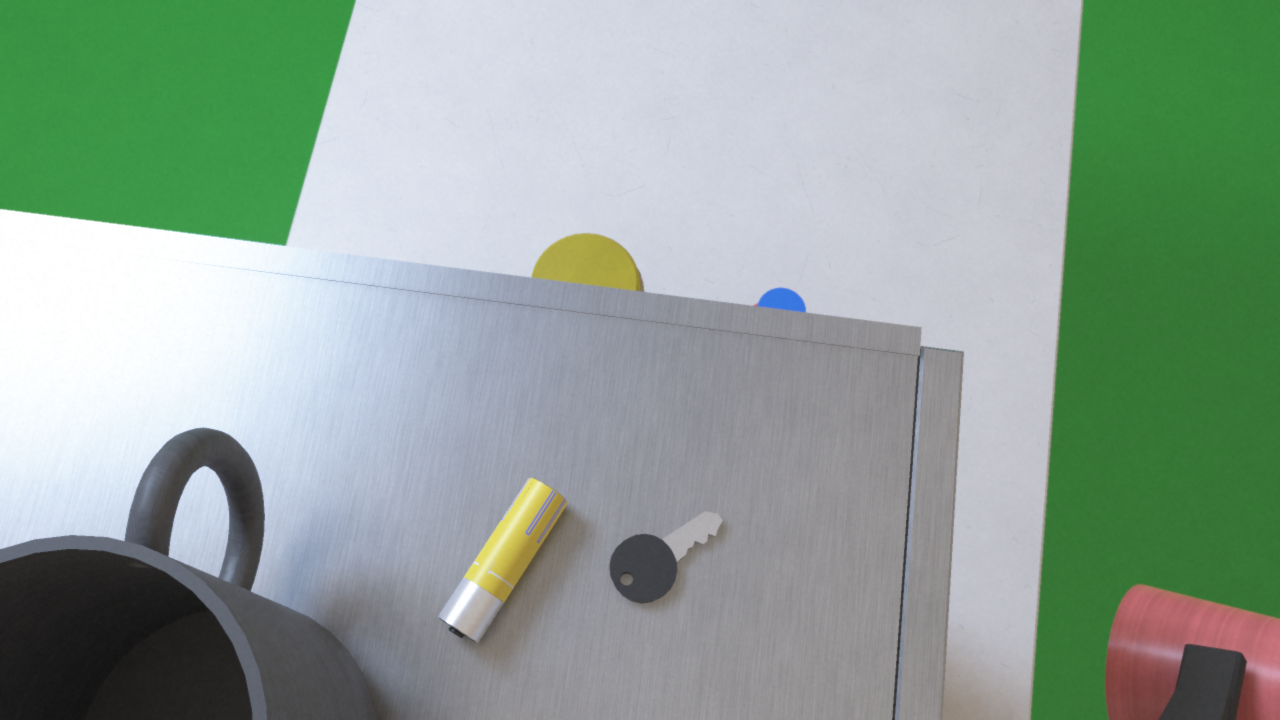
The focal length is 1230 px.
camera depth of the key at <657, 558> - 0.375 meters
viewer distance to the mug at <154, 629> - 0.366 meters
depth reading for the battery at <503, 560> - 0.364 meters
